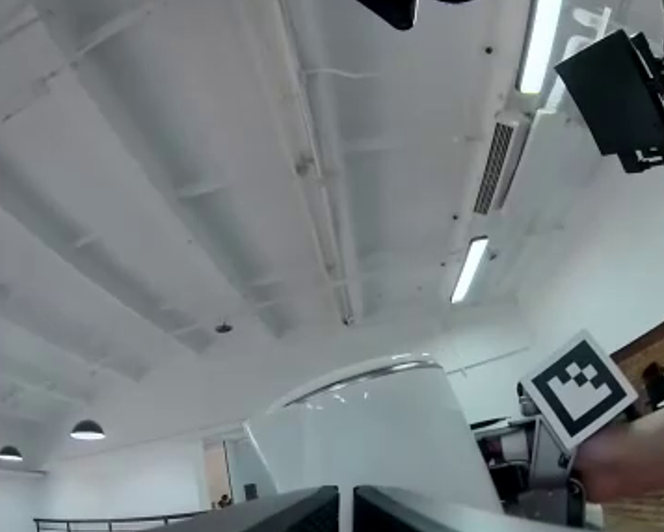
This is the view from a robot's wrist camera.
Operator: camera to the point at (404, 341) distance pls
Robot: The camera is 441.8 cm from the point at (404, 341).
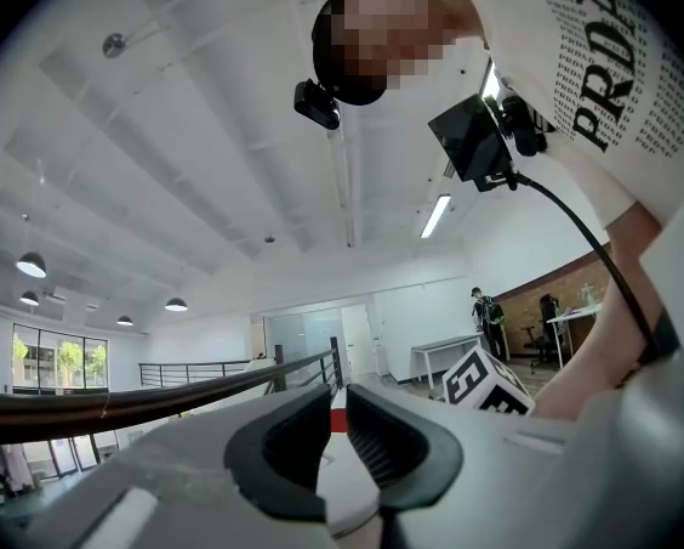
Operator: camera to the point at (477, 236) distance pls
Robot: The camera is 381.7 cm from the point at (477, 236).
